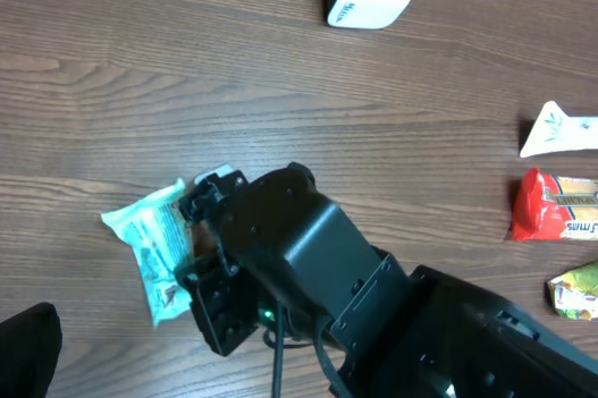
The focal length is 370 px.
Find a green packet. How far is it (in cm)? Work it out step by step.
Pixel: (578, 288)
Opposite edges: (576, 267), (591, 318)
Span in the image = √((591 − 576)² + (318 − 267)²) = 53 px
True span ≈ 6.7 cm
Distance = focal length × true span / span in the image = 370 × 6.7 / 53 = 46.8 cm
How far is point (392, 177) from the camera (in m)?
0.450
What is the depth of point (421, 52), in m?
0.477
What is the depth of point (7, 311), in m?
0.347
